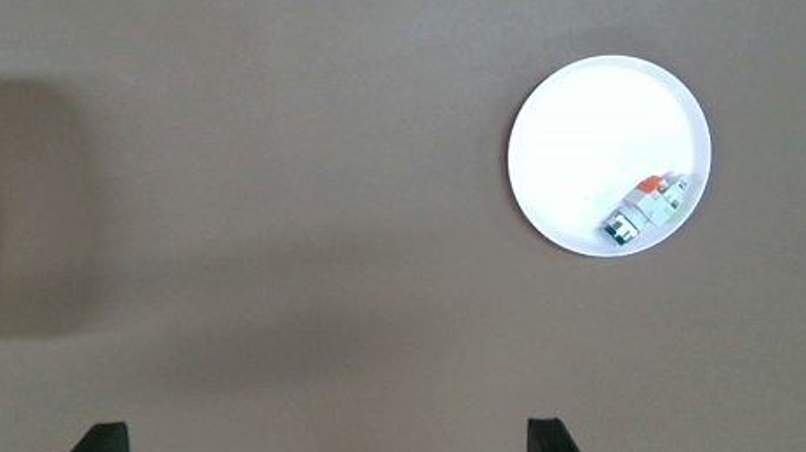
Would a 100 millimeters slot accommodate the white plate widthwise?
no
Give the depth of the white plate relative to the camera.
about 625 millimeters
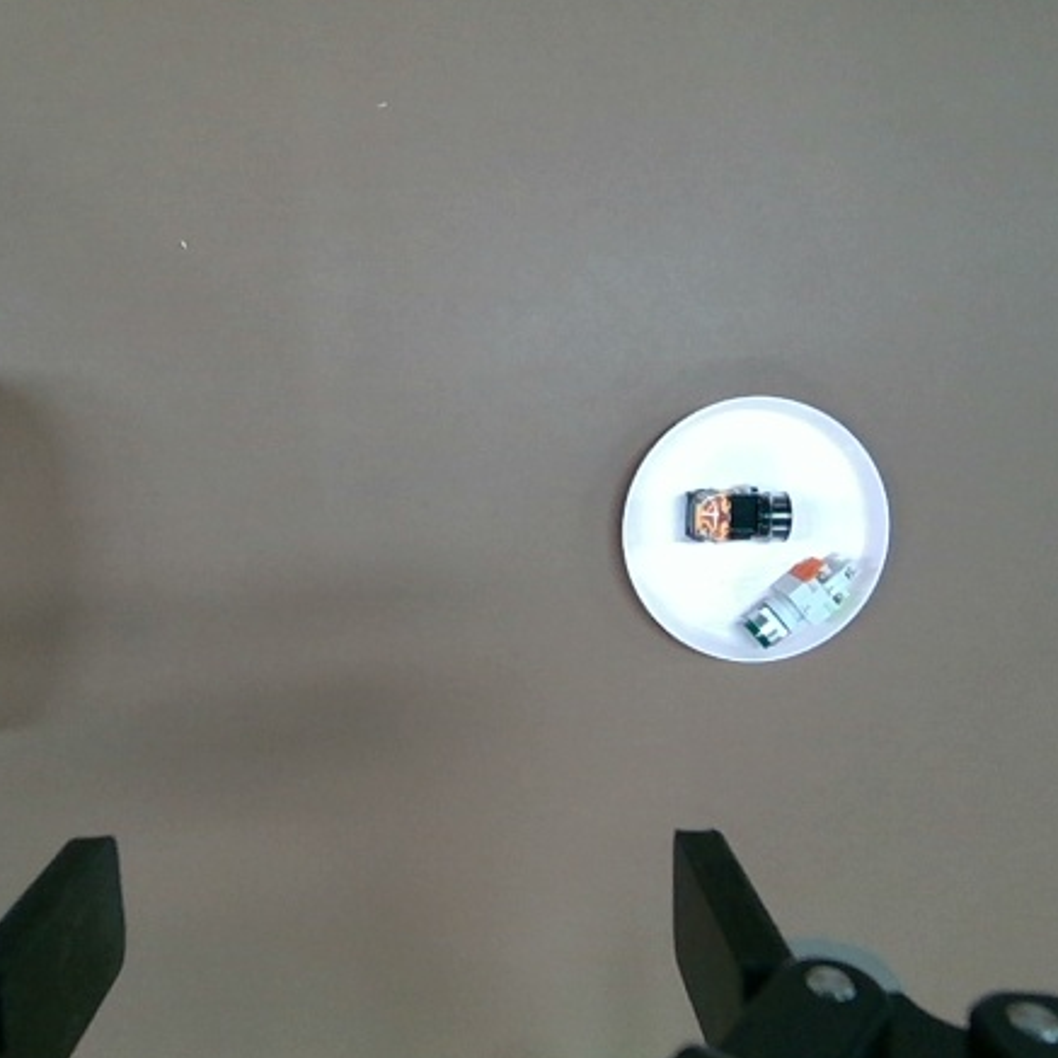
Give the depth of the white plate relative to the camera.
about 655 millimeters
